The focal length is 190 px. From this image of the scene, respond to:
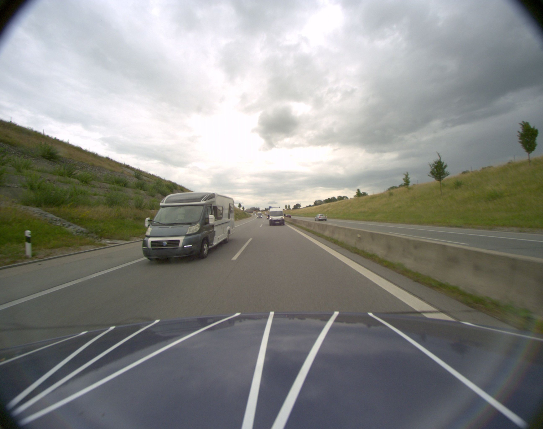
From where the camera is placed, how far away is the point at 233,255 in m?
7.95

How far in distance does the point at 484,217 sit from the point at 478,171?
19.3 meters

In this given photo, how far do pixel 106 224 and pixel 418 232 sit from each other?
24106 millimetres

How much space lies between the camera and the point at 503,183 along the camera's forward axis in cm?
2230

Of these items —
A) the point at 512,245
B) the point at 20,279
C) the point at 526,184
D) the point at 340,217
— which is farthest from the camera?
the point at 340,217

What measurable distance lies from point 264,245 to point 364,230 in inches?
484

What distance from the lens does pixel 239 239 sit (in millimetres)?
13361

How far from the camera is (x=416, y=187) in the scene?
39.3m

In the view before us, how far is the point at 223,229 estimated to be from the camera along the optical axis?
9633 mm

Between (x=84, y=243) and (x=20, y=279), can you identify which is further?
(x=84, y=243)

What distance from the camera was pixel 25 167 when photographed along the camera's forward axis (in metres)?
18.6

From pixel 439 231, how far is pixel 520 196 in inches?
430

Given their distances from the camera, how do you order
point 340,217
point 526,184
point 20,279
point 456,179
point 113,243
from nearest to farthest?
point 20,279
point 113,243
point 526,184
point 456,179
point 340,217

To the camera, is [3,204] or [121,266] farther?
[3,204]

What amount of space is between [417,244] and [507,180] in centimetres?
2508

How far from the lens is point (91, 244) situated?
10519mm

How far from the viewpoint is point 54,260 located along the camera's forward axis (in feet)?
26.1

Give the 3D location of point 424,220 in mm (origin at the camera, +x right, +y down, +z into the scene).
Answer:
(18841, 757, 23239)

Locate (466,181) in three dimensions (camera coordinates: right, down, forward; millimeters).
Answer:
(30255, -5118, 29432)

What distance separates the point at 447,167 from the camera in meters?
28.7

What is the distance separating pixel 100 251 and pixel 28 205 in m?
8.20

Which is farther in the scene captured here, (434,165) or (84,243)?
(434,165)

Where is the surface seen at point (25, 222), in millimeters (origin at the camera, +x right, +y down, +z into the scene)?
(-12940, 428, 10125)
